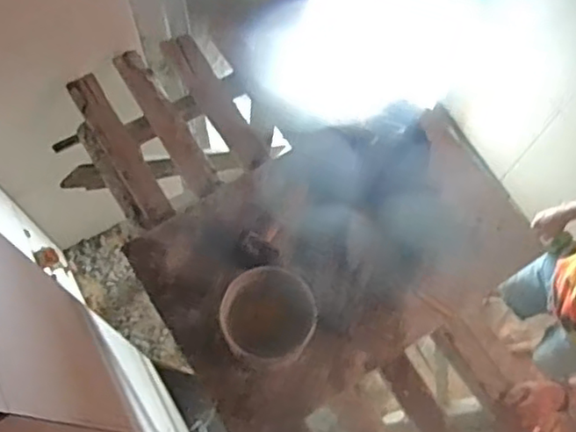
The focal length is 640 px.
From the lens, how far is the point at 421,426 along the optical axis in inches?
52.04

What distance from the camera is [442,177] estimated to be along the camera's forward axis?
56.26 inches

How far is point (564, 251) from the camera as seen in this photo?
1.792 meters

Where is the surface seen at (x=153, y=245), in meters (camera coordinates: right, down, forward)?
(-0.294, 0.064, 1.380)

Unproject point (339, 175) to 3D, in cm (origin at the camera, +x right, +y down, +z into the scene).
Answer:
(11.6, -9.3, 145.4)

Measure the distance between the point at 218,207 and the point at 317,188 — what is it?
0.226m

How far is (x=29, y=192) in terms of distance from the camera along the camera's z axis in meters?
1.987

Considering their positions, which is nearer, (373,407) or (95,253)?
(373,407)

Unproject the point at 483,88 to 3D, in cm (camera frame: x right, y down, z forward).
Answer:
(75.7, -49.6, 250.4)

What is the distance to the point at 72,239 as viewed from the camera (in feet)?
7.528

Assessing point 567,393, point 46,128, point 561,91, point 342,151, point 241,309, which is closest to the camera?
point 241,309

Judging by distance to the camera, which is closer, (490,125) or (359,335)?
(359,335)

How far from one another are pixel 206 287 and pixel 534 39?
63.36 inches

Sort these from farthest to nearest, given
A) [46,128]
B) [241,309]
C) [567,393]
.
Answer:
[46,128] → [567,393] → [241,309]

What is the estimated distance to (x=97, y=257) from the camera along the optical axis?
237.9 cm

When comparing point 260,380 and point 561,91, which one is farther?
point 561,91

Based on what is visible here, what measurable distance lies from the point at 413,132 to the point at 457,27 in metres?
1.145

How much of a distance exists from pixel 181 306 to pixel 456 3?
5.398 feet

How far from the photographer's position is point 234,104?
166.3cm

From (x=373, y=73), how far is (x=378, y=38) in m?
0.159

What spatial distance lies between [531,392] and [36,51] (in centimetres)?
144.6

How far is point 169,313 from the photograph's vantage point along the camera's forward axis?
1336 mm

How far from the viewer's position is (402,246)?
1.396m
